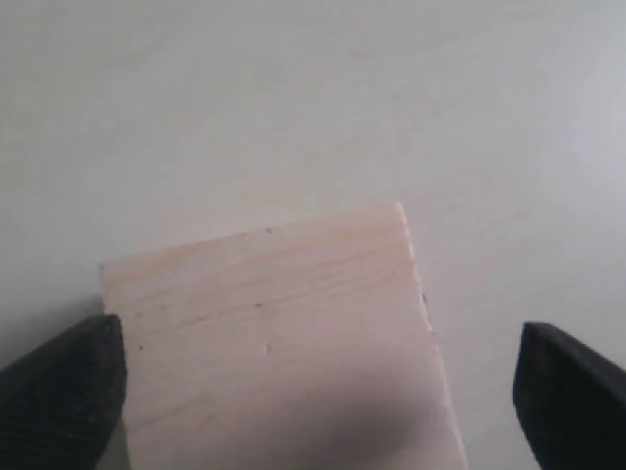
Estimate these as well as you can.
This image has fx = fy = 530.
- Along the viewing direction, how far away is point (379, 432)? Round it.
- About 0.13m.
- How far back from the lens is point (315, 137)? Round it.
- About 0.22m.
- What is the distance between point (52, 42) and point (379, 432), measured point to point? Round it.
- About 0.19m.
